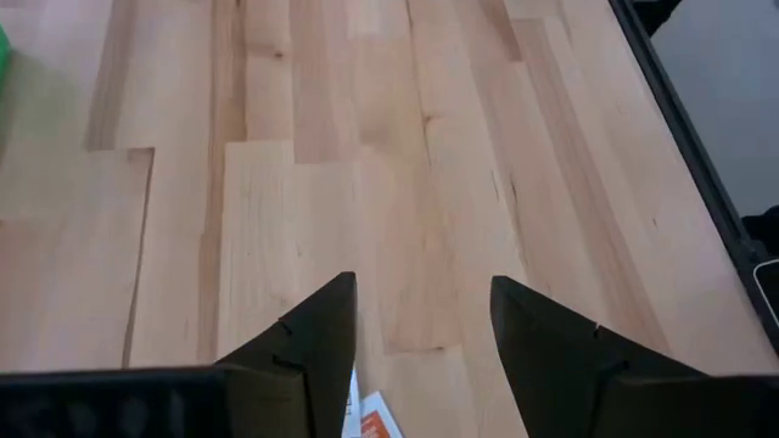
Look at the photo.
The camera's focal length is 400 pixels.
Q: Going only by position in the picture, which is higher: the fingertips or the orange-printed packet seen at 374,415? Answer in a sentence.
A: The fingertips are higher in the picture.
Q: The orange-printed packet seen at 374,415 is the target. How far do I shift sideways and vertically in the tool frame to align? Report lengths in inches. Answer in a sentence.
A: To center the orange-printed packet seen at 374,415 on the tool axis, the gripper moves 0.8 in left and 4.1 in down.
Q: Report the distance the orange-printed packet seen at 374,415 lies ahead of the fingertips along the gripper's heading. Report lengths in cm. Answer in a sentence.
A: The forward distance from the fingertips along the gripper's axis to the orange-printed packet seen at 374,415 is 5.8 cm.
